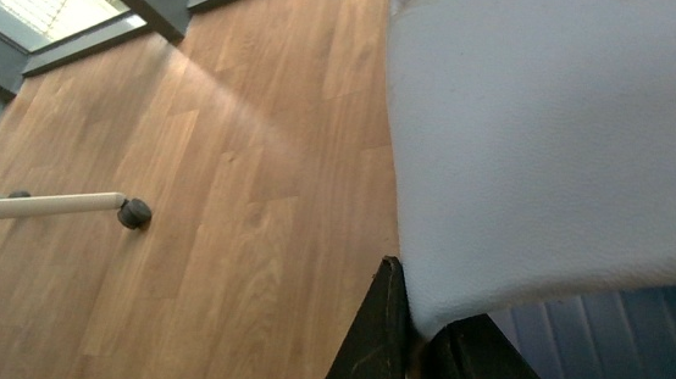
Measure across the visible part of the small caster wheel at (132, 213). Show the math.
True size ≈ 6.0 cm
Opposite edges: (123, 203), (144, 225)
Size in the image = √((144 − 123)² + (225 − 203)²) = 30 px
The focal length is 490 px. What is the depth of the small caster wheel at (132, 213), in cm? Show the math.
Distance = focal length × true size / size in the image = 490 × 6.0 / 30 = 98.0 cm
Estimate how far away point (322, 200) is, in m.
0.763
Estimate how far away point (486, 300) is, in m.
0.073
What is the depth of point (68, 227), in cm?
112.4
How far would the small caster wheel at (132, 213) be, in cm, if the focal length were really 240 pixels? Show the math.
Distance = focal length × true size / size in the image = 240 × 6.0 / 30 = 48.0 cm
